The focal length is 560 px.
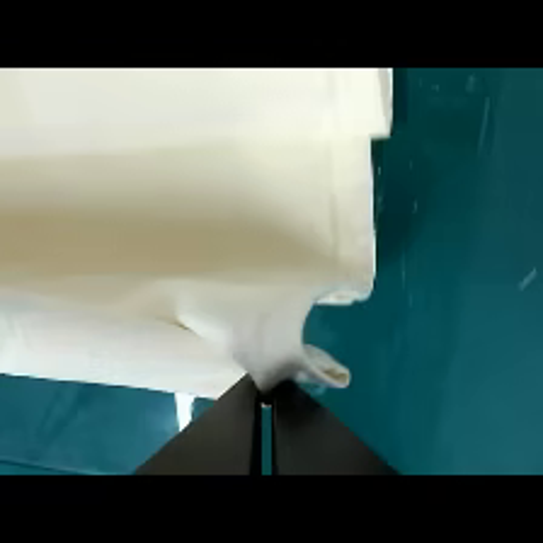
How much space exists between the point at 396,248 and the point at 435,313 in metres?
0.040

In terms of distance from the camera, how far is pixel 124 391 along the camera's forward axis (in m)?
0.341

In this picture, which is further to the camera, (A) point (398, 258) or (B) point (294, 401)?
(A) point (398, 258)

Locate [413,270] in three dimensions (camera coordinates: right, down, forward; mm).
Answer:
(83, -15, 258)

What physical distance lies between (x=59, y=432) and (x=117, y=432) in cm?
4.3

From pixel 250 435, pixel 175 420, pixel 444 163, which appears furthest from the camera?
pixel 175 420

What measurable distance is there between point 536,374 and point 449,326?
0.162ft

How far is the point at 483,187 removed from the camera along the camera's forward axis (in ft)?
0.770

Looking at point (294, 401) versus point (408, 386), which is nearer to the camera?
point (294, 401)

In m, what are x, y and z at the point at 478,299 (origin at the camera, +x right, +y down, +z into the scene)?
(0.113, -0.001, 0.259)

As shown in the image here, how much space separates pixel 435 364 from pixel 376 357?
0.029 m

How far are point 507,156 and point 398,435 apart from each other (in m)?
0.157

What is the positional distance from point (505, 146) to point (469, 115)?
0.066ft

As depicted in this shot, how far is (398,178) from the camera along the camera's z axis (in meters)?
0.239

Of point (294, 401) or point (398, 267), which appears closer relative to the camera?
point (294, 401)

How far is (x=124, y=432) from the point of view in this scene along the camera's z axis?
360 mm

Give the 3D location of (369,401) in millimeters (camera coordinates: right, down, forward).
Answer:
(72, 54, 300)

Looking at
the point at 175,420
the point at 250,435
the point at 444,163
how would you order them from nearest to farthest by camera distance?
1. the point at 250,435
2. the point at 444,163
3. the point at 175,420

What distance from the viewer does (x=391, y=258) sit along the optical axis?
0.844 feet

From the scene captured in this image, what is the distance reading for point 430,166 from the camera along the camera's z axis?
0.768 feet

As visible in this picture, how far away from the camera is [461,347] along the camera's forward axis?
0.274 m

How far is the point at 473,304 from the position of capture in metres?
0.261

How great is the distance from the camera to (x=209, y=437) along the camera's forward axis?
4.66 inches
